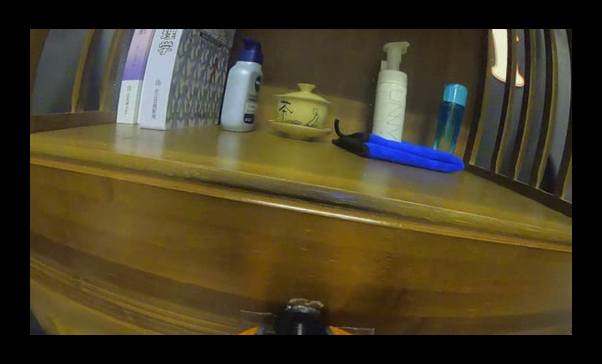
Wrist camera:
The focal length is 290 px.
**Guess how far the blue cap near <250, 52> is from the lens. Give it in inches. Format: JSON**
{"value_in": 13.0}

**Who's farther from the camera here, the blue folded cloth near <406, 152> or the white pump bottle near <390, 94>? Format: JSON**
{"value": "white pump bottle"}

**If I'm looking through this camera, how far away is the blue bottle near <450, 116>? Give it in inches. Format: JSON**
{"value_in": 14.7}

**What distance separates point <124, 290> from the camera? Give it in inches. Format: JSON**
{"value_in": 5.7}

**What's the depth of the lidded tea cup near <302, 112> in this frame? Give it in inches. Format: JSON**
{"value_in": 13.8}

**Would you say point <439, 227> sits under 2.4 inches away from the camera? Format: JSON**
{"value": false}

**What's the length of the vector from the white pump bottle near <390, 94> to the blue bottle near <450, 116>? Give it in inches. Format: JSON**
{"value_in": 3.7}

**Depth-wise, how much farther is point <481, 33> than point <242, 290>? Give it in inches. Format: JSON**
{"value_in": 10.6}

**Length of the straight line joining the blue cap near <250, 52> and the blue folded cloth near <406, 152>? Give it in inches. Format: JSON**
{"value_in": 9.1}

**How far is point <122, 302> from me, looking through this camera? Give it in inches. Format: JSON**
{"value_in": 5.8}

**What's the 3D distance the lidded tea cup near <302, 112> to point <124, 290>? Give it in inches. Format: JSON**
{"value_in": 11.5}

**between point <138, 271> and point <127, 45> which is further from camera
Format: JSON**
{"value": "point <127, 45>"}

